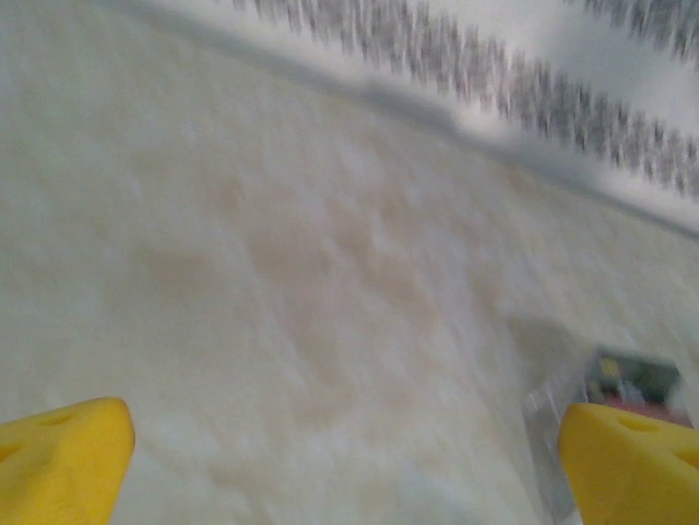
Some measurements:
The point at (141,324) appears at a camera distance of 0.267 m.
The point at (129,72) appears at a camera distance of 0.379 m.
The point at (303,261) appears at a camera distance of 0.339 m.
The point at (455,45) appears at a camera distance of 0.456 m.
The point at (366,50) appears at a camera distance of 0.466 m.
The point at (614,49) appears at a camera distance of 0.452 m.
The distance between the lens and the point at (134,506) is 0.217 m.
